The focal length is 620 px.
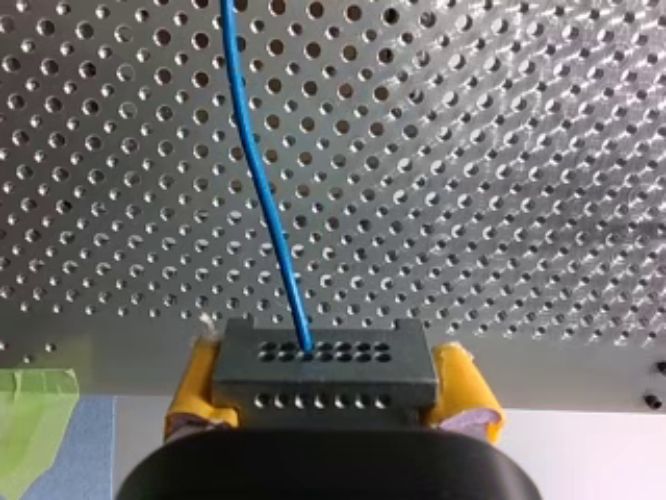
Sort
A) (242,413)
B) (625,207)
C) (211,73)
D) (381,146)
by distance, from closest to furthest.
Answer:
1. (242,413)
2. (211,73)
3. (381,146)
4. (625,207)

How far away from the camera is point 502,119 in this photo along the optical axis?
14.64 inches

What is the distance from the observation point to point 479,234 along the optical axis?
399mm

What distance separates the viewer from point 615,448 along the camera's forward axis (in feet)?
2.807

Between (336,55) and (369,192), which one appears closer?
(336,55)

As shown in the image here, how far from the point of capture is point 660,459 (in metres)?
0.881

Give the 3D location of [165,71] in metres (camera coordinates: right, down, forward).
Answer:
(-0.092, -0.098, 0.348)

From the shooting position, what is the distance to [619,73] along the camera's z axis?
0.362 metres

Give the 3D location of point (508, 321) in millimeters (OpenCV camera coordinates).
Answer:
(120, 49, 429)

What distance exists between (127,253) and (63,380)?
110mm

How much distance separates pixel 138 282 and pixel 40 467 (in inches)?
5.45

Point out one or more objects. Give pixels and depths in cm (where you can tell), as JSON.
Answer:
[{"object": "dark grey connector", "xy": [323, 376], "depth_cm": 11.5}, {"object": "blue cable", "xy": [263, 188]}]

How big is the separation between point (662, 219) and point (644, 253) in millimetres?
24

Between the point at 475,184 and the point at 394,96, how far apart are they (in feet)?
0.245

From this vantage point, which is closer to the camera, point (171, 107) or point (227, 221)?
point (171, 107)

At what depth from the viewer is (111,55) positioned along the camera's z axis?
0.339 m

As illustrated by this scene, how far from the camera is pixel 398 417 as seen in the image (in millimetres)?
117

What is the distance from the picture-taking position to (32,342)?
1.346ft
